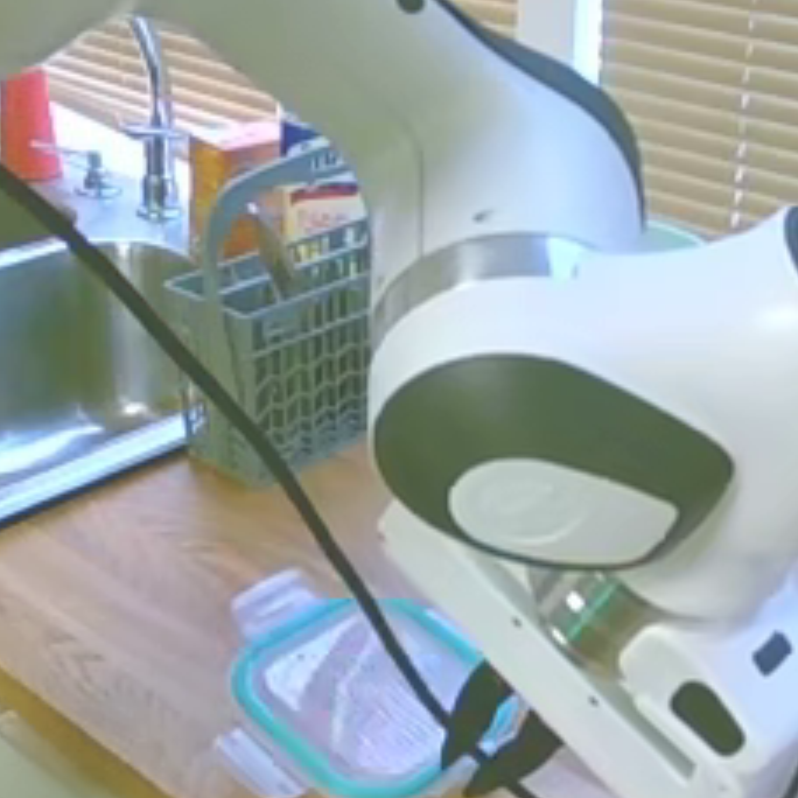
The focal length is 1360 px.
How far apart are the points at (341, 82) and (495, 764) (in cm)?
32.1
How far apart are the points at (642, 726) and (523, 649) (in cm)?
5.9
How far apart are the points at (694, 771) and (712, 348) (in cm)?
20.4
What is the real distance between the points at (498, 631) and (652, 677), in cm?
9.4
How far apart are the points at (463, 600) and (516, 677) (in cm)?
3.9
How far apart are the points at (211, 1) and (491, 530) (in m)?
0.178
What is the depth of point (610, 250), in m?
0.410
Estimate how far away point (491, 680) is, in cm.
59.9
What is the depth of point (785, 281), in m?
0.391
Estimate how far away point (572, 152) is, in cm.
44.5
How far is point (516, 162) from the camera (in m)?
0.434
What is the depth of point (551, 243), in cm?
41.0
